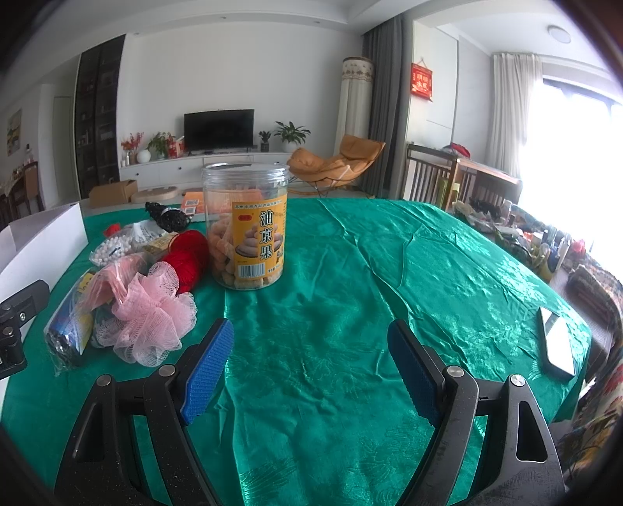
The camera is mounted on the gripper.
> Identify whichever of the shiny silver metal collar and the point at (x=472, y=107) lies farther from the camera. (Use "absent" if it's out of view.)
absent
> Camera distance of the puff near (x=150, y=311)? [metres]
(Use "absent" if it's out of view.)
Approximately 0.184 metres.
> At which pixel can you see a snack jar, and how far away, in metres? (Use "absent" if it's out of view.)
(x=247, y=226), 0.284 metres
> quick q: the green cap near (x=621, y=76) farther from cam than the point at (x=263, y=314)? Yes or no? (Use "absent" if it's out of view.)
absent
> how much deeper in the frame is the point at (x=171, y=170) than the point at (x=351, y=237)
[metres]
Something like 2.112 metres.
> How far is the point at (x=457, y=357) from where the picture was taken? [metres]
The point at (x=457, y=357) sits about 0.223 metres away.
